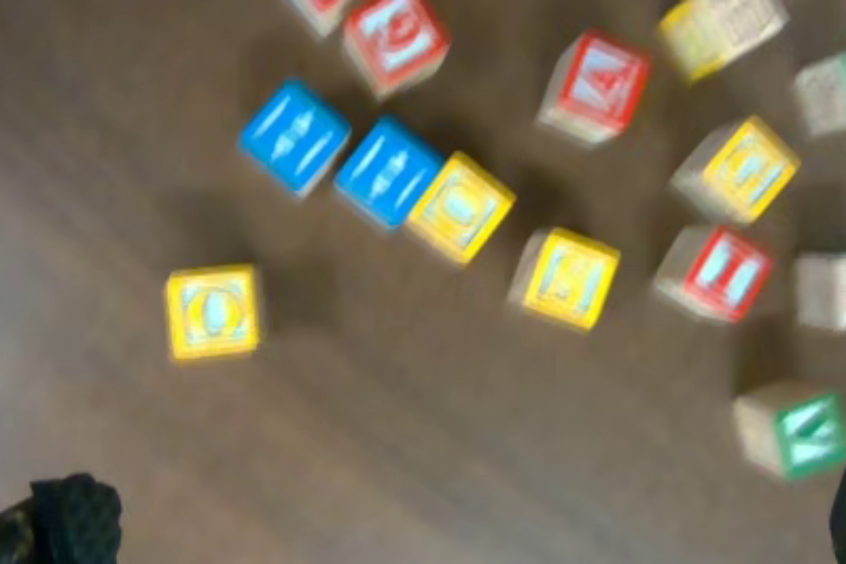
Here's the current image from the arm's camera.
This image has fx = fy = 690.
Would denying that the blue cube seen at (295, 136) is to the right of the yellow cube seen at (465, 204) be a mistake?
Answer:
no
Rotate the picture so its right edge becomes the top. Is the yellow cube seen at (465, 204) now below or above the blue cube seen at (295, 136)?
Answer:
above
